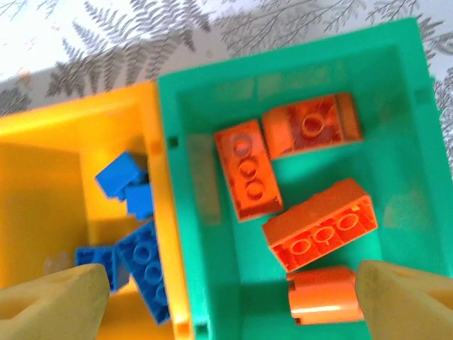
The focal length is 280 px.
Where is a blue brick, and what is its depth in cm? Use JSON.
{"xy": [137, 249], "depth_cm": 19.3}
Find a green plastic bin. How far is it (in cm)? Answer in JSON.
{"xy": [236, 281], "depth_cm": 18.6}
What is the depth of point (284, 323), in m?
0.18
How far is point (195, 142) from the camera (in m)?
0.15
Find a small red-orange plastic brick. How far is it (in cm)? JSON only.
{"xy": [239, 143], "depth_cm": 19.1}
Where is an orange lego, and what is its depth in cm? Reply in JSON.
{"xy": [321, 122], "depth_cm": 17.3}
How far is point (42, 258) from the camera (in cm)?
18.0
